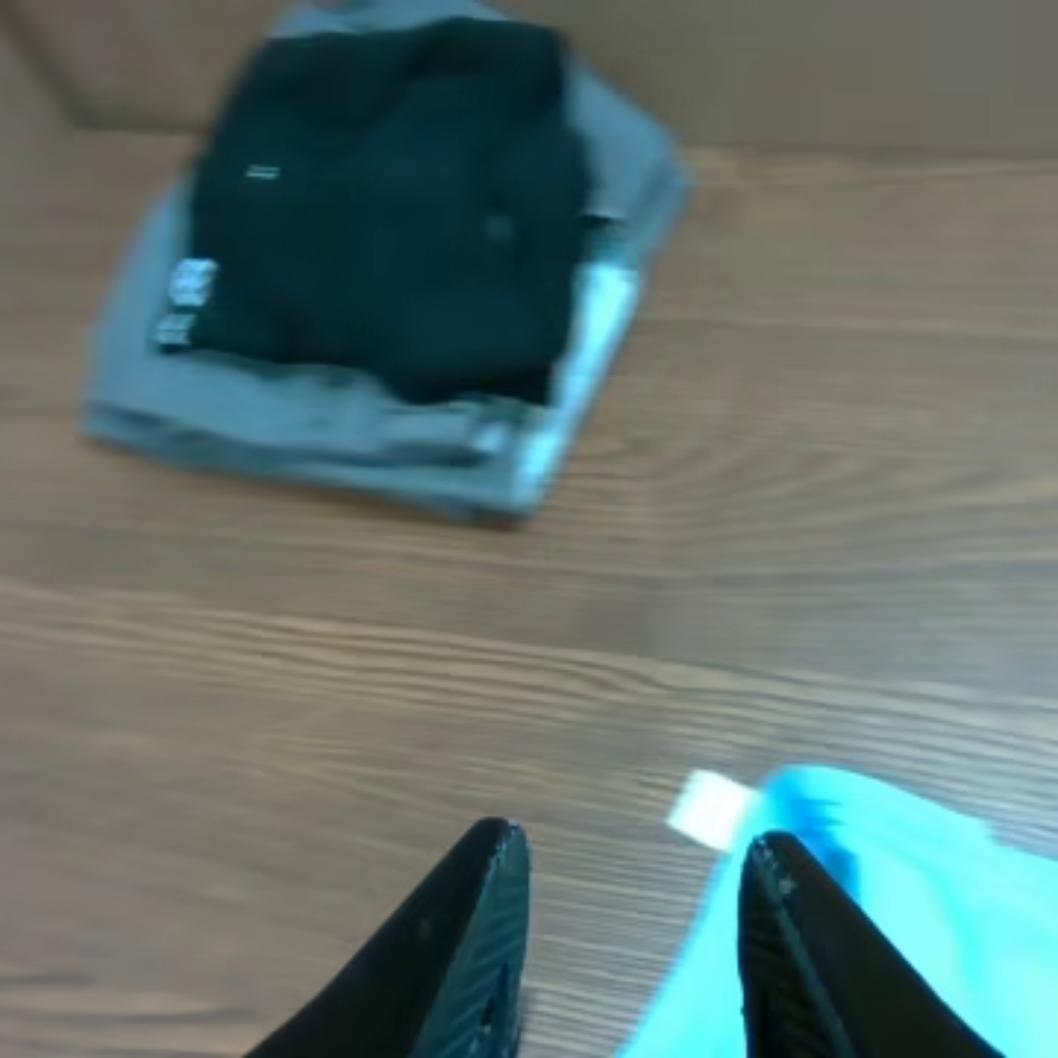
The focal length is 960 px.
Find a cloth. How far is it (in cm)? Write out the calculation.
Position in the image: (392, 160)
Edges: (198, 164), (586, 234)
Size in pixels = √((586 - 198)² + (234 - 164)²) = 394 px
Physical size ≈ 19.9 cm
Depth = focal length · physical size / size in pixels = 960 · 19.9 / 394 = 48.5 cm
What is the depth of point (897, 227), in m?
0.565
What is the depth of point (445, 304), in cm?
43.4
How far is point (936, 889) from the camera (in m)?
0.320
